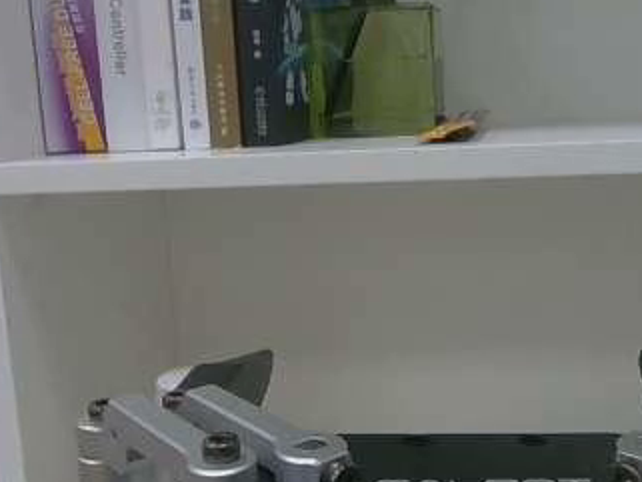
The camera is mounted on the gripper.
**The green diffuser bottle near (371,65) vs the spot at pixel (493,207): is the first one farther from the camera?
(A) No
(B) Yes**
A

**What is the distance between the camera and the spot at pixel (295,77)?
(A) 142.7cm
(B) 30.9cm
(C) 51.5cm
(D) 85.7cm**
C

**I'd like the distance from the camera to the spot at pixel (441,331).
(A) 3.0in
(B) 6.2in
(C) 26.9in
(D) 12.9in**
C

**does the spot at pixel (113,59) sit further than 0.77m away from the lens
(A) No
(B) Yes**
A

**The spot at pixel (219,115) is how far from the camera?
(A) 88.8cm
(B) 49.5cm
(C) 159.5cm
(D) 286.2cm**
B

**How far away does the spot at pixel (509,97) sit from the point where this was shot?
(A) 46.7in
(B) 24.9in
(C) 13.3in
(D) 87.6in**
B

